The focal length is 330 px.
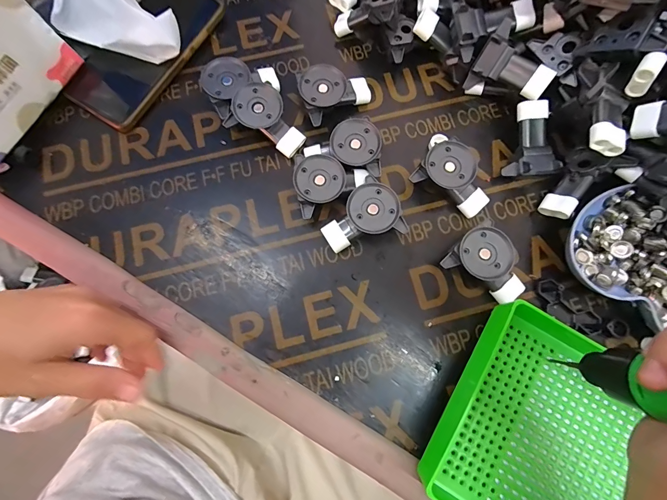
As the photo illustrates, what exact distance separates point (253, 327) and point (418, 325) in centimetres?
13.8

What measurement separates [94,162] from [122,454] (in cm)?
30.8

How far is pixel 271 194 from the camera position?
11.65 inches

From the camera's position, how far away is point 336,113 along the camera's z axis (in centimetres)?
31.1

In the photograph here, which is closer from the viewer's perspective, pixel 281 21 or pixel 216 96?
pixel 216 96

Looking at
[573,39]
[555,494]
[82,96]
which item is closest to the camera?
[555,494]

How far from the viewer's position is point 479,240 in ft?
0.859

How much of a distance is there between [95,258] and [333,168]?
218 mm

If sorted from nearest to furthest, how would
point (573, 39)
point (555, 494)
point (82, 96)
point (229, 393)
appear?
point (555, 494)
point (573, 39)
point (82, 96)
point (229, 393)

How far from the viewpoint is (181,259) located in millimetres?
281

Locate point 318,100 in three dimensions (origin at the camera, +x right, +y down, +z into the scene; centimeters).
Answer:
(-1.3, -13.3, 28.9)

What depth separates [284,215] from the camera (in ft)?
0.956

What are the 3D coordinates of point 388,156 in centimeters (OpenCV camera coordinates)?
(5.2, -8.8, 30.8)

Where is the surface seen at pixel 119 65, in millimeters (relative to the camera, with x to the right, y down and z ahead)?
(-218, -189, 332)

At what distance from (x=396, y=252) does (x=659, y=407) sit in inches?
7.13

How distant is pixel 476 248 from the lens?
261 millimetres

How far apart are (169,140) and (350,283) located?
0.706ft

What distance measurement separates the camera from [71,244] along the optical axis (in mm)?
281

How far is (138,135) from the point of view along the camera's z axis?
30.5 centimetres

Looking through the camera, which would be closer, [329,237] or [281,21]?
[329,237]

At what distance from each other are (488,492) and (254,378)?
0.190 m

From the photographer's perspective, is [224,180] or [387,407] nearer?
[387,407]

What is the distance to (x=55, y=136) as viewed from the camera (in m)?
0.305
